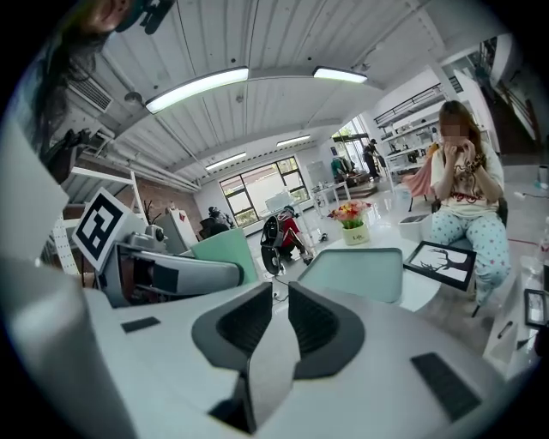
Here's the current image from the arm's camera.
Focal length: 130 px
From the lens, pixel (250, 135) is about three hundred centimetres away.
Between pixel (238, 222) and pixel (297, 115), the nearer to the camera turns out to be pixel (297, 115).
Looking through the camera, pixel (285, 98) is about two hundred three centimetres away.
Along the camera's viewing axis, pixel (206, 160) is three hundred eight centimetres out.
